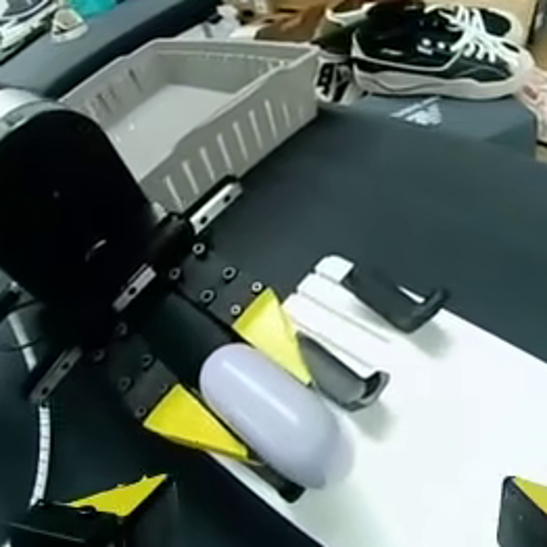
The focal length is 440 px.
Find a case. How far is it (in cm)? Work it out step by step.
Location: (272, 416)
Opposite edges: (246, 445), (304, 387)
Apparent span = sqrt((304 - 246)^2 + (445 - 387)^2) = 82 px
True span ≈ 2.3 cm
Depth = focal length * true span / apparent span = 440 * 2.3 / 82 = 12.3 cm
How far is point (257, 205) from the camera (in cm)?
37.5
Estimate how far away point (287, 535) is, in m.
0.226
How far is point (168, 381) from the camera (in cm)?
14.1
